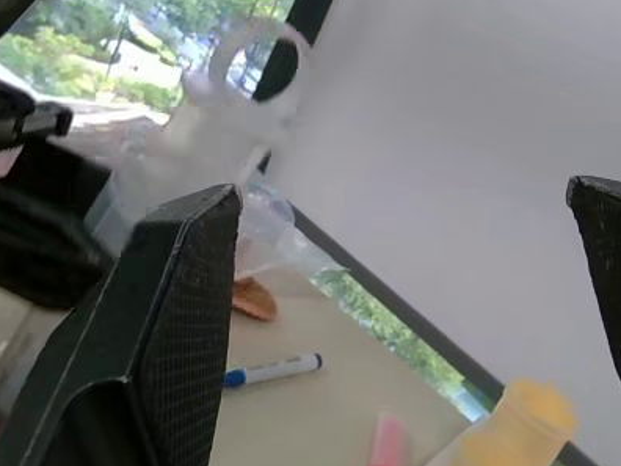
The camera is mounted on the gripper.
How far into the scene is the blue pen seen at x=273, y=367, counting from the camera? 520 mm
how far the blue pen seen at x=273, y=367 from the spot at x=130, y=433 466 mm
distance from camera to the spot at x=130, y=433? 63 mm
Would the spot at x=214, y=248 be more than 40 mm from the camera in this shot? yes
